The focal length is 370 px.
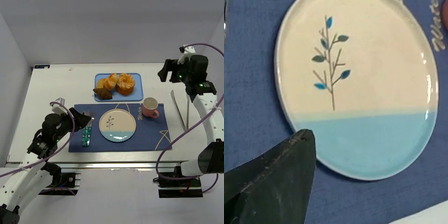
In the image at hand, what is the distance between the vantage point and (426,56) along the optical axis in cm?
43.6

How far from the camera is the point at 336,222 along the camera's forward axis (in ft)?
1.14

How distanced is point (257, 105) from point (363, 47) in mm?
132

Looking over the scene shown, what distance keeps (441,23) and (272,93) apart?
268mm

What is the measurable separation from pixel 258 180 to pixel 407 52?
1.159 feet

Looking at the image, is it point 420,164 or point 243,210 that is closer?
point 243,210

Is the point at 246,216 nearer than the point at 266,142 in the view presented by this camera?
Yes

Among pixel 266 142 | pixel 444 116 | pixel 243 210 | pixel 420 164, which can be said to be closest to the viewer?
pixel 243 210

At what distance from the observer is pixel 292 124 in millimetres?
323

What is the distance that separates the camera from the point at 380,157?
383mm

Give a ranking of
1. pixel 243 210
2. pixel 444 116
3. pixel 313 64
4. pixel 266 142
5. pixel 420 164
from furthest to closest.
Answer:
pixel 444 116 → pixel 420 164 → pixel 313 64 → pixel 266 142 → pixel 243 210

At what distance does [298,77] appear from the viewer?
33.8 cm

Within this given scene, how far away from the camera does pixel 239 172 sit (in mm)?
104

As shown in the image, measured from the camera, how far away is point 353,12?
0.38m

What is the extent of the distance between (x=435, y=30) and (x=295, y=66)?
220mm

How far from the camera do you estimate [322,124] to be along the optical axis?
34.8 cm

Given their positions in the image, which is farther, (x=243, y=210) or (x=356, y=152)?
(x=356, y=152)

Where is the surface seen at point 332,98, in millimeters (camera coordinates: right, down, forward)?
(-2, -13, 358)

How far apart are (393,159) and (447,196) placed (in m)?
0.10

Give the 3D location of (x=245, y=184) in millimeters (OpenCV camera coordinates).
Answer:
(-21, 17, 94)

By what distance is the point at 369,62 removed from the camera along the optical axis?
38.9 cm

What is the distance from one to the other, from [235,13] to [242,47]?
0.03m

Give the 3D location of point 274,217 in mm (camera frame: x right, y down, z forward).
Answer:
(-16, 28, 104)
